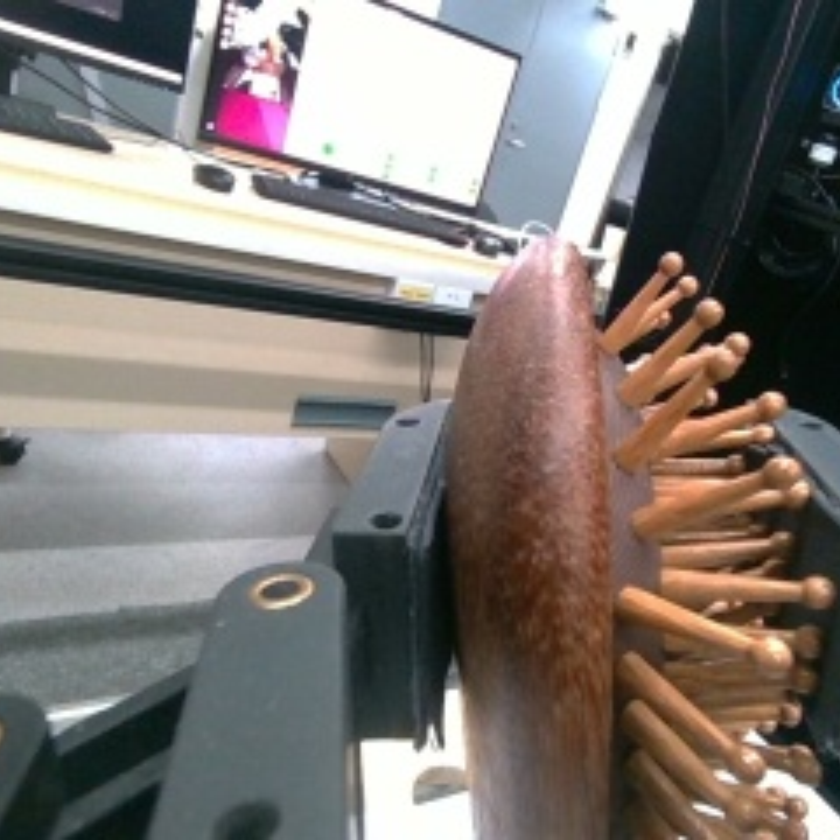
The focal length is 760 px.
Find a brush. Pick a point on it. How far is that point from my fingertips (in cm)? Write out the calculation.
Where the fingertips would meet: at (590, 470), depth: about 11.4 cm
Brush: at (544, 579), depth: about 7.4 cm
Forward = object depth - fingertip depth = 7.4 - 11.4 = -4.0 cm
Right of the fingertips: about -0.8 cm
Down from the fingertips: about 0.8 cm
Straight-line distance = sqrt(forward^2 + right^2 + down^2) = sqrt((-4.0)^2 + (-0.8)^2 + 0.8^2) = 4.2 cm
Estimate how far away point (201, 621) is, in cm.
139.9
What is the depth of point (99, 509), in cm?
159.7
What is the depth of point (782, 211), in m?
1.37
